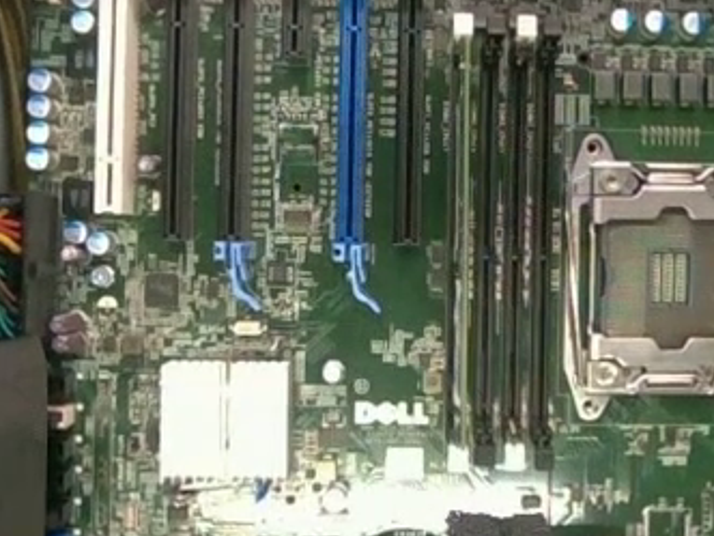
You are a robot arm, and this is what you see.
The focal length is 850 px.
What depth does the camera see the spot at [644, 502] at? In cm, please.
30.7
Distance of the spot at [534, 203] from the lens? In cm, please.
30.4
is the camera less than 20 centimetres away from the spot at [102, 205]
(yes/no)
No
